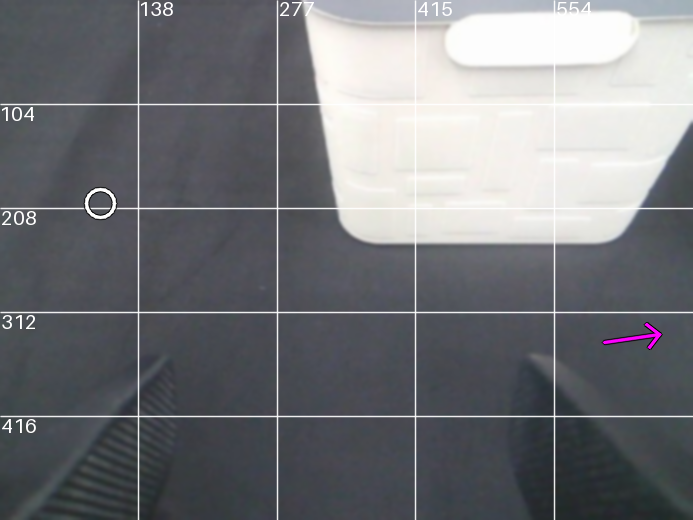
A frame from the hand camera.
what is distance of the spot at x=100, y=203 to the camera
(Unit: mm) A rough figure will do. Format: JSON {"answer_mm": 522}
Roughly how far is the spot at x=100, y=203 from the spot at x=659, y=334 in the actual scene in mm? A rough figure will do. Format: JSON {"answer_mm": 444}
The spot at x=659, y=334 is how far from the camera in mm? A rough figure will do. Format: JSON {"answer_mm": 426}
